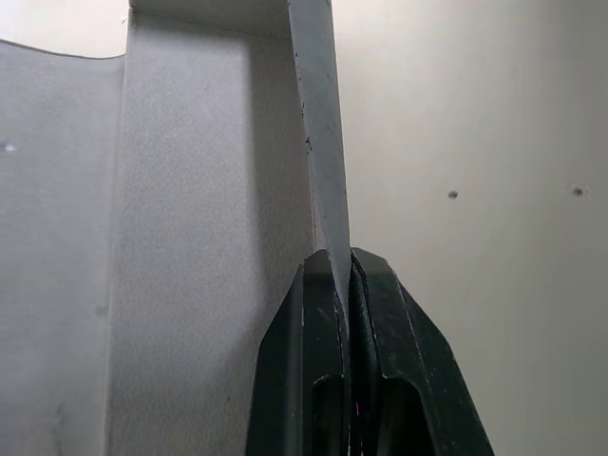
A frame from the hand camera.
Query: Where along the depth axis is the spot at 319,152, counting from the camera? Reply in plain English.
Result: I'd say 0.080 m.
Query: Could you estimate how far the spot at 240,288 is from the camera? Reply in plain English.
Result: The depth is 0.100 m.
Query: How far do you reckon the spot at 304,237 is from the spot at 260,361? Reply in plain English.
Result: Looks like 0.051 m.
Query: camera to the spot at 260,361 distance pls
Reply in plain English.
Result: About 0.061 m from the camera.
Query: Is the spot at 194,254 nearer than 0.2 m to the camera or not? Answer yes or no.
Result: Yes.
